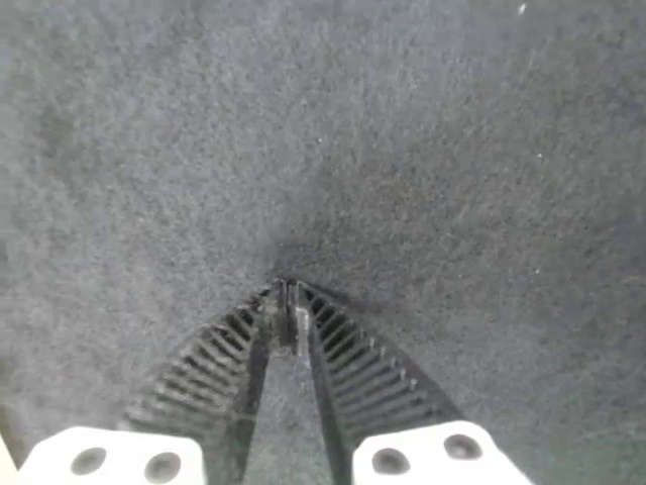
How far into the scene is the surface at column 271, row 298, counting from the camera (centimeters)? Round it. The depth is 11 centimeters.
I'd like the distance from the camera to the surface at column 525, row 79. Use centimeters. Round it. I'd say 10 centimeters.
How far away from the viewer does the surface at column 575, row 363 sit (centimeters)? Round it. I'd estimate 12 centimeters.
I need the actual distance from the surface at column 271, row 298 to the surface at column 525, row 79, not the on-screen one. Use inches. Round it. Best guess: 3 inches.
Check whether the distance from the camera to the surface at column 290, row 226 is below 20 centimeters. yes
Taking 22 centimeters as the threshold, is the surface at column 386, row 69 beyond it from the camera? no
